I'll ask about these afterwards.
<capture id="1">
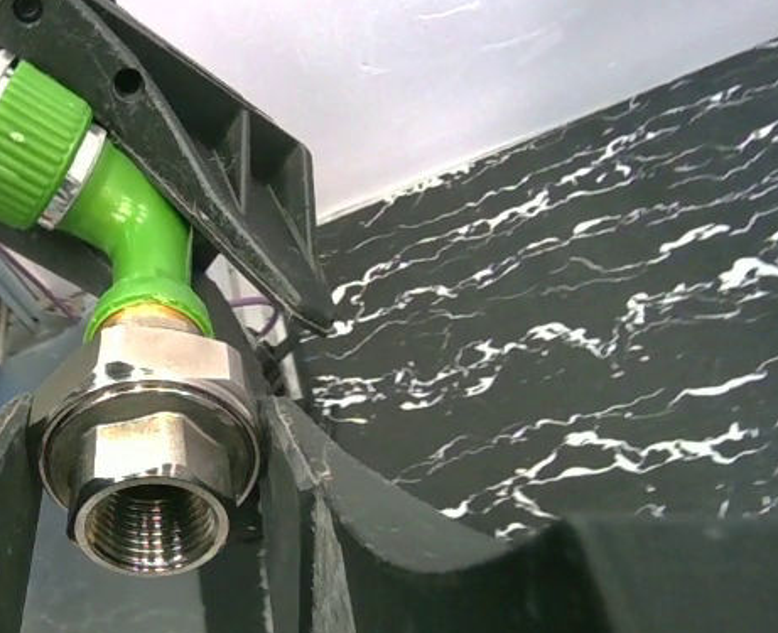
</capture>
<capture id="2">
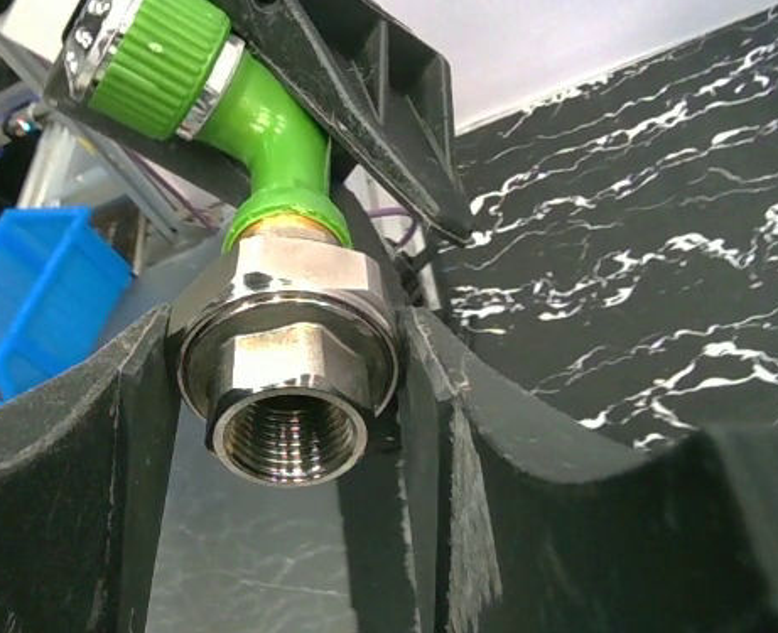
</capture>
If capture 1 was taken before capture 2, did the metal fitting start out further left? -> yes
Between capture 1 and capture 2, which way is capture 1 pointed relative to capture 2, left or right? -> right
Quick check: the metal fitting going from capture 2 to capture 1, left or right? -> left
